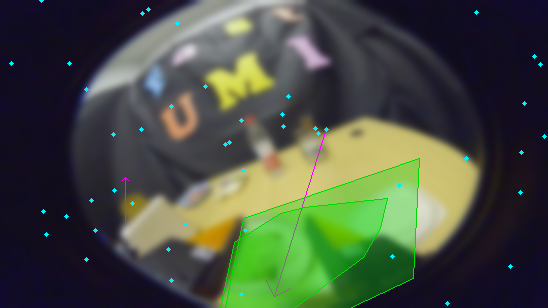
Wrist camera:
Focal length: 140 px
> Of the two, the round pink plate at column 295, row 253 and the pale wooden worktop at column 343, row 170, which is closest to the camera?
round pink plate
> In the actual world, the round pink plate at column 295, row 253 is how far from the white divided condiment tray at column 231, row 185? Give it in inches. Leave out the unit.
16.7
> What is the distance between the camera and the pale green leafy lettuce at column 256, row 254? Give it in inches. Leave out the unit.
6.3
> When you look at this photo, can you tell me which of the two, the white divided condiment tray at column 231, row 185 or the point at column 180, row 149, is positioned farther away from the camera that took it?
point at column 180, row 149
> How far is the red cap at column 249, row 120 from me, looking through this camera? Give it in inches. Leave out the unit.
16.0
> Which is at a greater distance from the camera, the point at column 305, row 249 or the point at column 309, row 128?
point at column 309, row 128
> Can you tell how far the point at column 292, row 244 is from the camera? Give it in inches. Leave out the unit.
6.9
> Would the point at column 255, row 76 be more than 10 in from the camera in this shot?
Yes.
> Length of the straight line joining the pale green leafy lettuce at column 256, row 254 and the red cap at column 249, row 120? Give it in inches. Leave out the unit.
15.4
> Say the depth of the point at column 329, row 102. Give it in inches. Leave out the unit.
28.6
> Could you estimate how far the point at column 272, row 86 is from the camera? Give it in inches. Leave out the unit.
27.5
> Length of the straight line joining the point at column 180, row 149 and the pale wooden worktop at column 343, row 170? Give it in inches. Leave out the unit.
38.5
